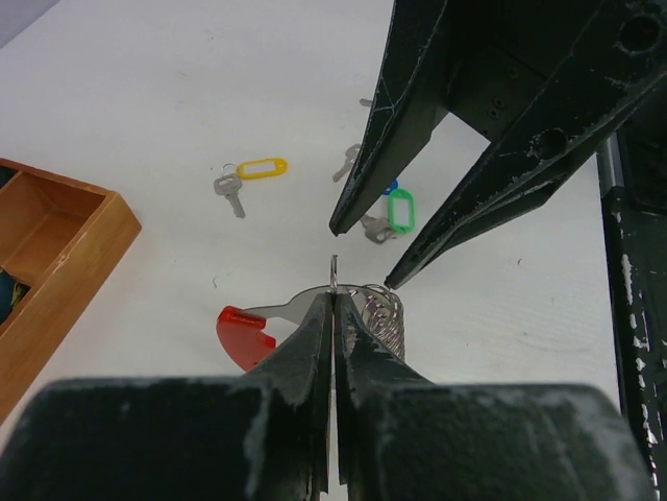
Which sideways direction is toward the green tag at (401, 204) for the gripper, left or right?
right
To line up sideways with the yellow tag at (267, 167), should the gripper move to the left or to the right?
left
